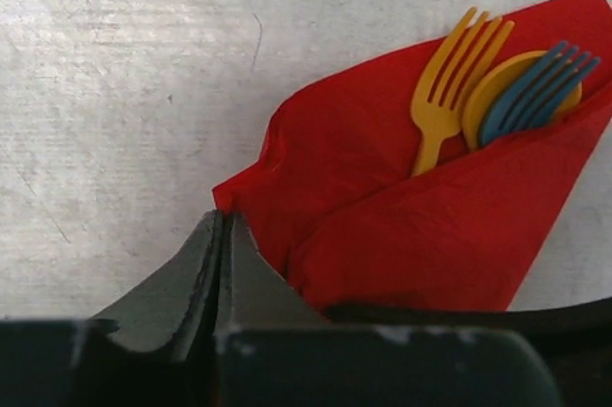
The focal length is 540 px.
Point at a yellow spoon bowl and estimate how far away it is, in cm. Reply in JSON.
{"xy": [501, 78], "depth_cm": 19.6}
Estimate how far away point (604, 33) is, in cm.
20.3
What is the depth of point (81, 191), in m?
0.202
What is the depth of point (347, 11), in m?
0.199
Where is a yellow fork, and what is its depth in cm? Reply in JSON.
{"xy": [456, 69], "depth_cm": 19.9}
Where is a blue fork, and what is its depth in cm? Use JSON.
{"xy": [534, 96], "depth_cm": 19.6}
